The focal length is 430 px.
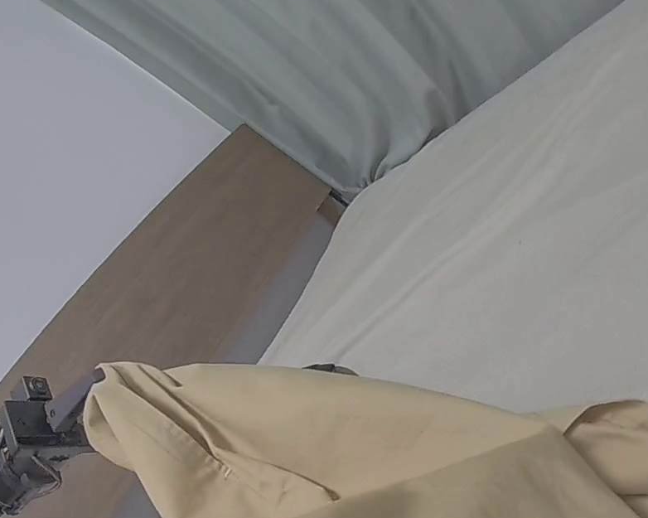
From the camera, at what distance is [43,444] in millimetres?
342

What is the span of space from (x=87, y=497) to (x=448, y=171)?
1088mm

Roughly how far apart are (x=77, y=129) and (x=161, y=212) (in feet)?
1.438

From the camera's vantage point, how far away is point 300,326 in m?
0.996

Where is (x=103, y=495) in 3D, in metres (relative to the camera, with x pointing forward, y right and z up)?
(0.787, -0.488, -0.521)

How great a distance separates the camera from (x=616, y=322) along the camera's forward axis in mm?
327

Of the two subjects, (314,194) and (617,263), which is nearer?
(617,263)

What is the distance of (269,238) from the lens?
1.343 meters

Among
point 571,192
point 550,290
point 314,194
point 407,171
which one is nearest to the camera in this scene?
point 550,290

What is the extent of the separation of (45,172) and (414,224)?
1.054 meters

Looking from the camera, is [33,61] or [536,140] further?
[33,61]

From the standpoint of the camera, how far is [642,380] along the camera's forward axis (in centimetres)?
27.0

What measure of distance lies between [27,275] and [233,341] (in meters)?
0.597

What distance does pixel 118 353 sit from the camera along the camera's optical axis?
95.3 cm

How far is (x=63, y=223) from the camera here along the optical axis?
1.097 meters

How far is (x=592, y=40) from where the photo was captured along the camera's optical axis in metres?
0.814

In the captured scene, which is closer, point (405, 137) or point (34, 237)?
point (34, 237)

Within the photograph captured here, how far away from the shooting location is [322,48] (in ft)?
4.025

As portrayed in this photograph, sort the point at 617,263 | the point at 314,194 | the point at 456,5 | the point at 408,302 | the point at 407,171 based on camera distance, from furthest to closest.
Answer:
the point at 314,194, the point at 407,171, the point at 456,5, the point at 408,302, the point at 617,263

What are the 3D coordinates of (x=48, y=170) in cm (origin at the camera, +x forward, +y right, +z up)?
(113.9, -81.4, 29.5)

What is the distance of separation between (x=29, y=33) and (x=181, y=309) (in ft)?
3.966

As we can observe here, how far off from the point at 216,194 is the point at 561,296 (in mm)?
1087

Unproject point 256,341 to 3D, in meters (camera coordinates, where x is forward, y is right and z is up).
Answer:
(1.200, -0.191, -0.232)
